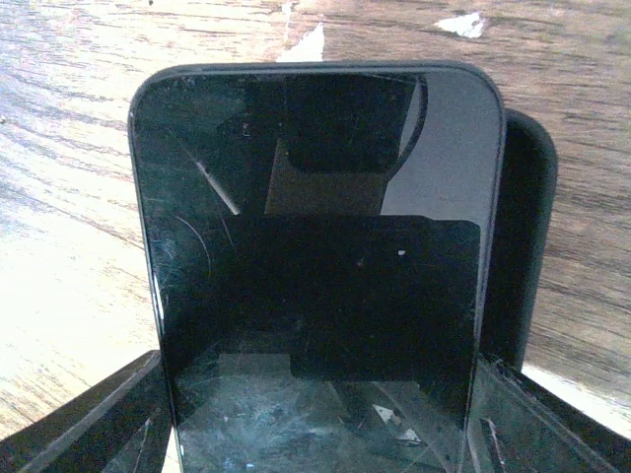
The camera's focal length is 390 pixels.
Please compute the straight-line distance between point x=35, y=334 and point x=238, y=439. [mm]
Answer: About 166 millimeters.
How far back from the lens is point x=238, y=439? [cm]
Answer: I'd estimate 9.1 centimeters.
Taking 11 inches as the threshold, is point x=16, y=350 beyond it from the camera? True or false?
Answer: false
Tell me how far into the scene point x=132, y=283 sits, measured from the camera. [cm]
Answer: I'd say 15.9 centimeters.
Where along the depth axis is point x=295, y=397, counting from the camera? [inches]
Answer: It's roughly 3.4 inches from the lens.
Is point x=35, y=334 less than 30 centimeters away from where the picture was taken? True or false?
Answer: true
